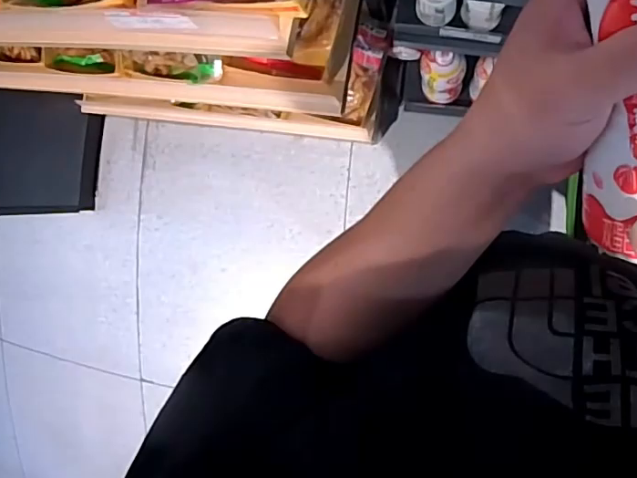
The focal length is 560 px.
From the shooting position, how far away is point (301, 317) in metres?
0.346

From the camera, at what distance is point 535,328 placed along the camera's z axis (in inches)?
11.42

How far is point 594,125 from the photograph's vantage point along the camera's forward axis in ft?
0.663

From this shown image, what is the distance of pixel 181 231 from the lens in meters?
1.405

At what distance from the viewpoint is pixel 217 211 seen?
1.414 metres

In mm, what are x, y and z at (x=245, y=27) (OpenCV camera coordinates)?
(-75, -183, 480)

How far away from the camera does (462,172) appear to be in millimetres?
255

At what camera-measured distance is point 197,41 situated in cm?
50.7

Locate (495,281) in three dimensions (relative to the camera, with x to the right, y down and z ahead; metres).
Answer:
(0.108, 0.027, 0.333)

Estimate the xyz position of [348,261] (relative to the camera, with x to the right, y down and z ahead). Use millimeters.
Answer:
(17, 13, 324)

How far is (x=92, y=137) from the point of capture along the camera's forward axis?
4.564ft

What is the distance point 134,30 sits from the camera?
505 millimetres
